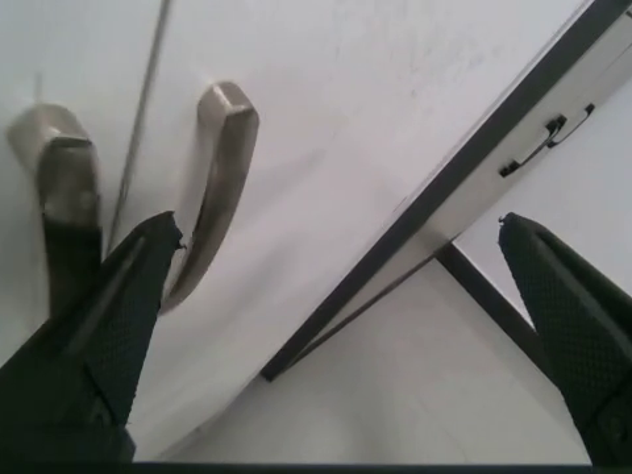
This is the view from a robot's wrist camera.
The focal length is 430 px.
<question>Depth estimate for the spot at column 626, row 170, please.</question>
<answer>0.822 meters.</answer>
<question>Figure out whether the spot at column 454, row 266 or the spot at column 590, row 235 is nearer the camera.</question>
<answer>I'd say the spot at column 590, row 235.</answer>
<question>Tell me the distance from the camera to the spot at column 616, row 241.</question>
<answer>The spot at column 616, row 241 sits about 0.866 meters away.</answer>
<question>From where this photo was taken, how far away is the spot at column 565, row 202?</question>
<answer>I'd say 0.902 meters.</answer>
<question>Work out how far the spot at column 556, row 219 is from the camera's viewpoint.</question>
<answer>Somewhere near 0.922 meters.</answer>
